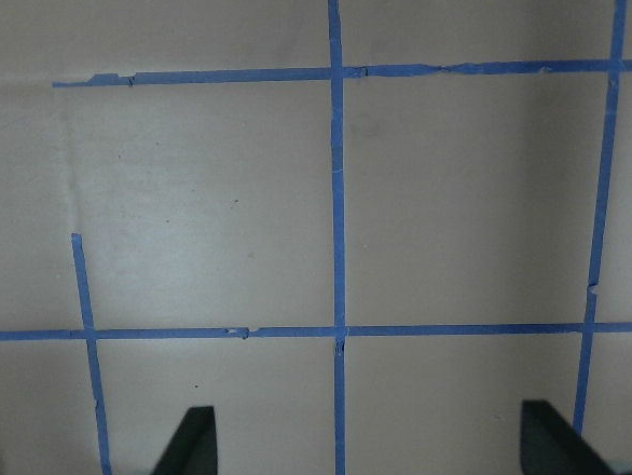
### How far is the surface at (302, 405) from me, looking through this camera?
About 51.6 cm.

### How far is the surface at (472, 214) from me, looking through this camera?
About 46.1 cm.

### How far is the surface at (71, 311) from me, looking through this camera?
About 50.0 cm.

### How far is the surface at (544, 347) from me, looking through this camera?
About 49.0 cm.

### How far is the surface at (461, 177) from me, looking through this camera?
About 45.3 cm.

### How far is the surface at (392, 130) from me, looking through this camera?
About 44.6 cm.

